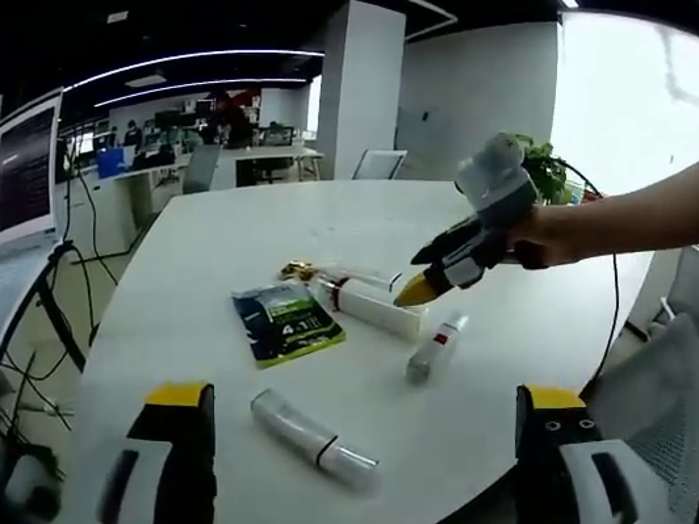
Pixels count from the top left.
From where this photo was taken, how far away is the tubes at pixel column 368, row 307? 0.362m.
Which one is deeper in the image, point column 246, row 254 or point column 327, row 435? Point column 246, row 254.
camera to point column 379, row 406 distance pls 0.252m.
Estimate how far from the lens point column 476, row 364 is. 0.301m.
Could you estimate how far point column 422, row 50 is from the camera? 2.996m.
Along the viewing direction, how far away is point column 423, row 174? 3.514m.
